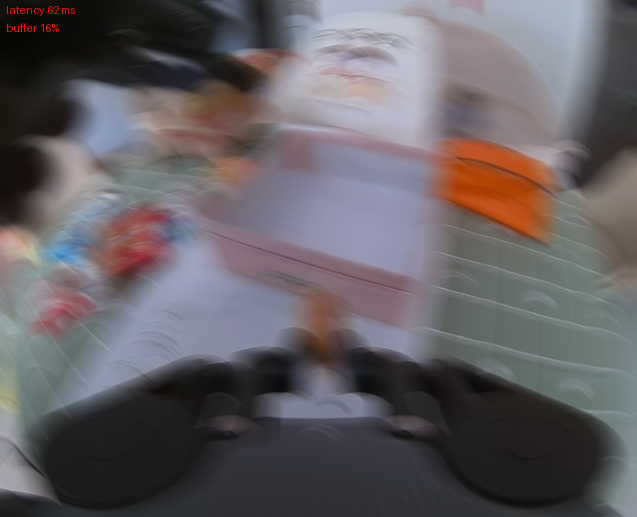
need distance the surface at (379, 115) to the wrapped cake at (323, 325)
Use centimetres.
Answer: ~40.6 centimetres
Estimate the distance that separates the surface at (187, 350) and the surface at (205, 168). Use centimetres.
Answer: ~33.3 centimetres
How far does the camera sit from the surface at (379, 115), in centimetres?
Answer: ~41.7 centimetres
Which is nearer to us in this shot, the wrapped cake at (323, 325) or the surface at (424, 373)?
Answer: the surface at (424, 373)
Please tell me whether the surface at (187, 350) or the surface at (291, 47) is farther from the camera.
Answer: the surface at (291, 47)
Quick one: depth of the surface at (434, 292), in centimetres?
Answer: ~27.7 centimetres
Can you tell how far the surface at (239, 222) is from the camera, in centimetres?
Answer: ~31.2 centimetres
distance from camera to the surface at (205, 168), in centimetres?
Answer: ~46.2 centimetres
